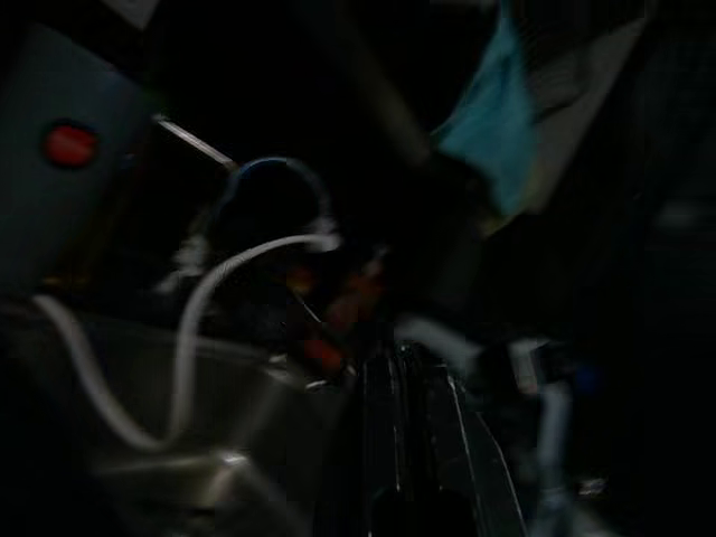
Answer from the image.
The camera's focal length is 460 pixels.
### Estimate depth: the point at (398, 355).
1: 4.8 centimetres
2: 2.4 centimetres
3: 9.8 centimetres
3

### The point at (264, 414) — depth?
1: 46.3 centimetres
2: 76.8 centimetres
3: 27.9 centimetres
2

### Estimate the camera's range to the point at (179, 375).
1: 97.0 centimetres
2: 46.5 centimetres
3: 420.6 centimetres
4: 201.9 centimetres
2

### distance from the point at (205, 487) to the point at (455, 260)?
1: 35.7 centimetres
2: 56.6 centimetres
2

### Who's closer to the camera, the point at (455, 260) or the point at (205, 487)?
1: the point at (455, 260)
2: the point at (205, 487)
2

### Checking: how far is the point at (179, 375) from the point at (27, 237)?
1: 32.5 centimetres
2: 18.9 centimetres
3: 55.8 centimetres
2

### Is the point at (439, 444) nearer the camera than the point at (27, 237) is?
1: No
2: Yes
2

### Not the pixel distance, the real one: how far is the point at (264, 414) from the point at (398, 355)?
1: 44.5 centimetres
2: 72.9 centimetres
2

